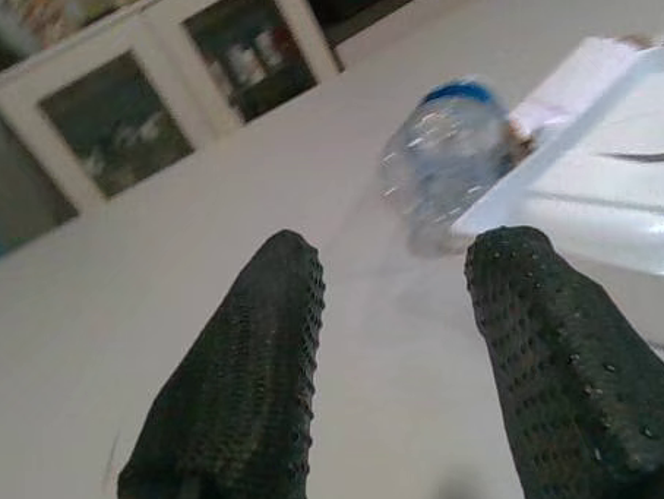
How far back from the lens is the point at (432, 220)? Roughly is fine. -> 26 centimeters.
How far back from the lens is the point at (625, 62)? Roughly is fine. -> 29 centimeters.
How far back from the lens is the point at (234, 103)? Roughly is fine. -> 139 centimeters.
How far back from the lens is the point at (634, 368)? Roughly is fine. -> 6 centimeters.
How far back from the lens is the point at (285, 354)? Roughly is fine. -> 7 centimeters.
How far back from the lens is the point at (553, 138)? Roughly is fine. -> 26 centimeters.
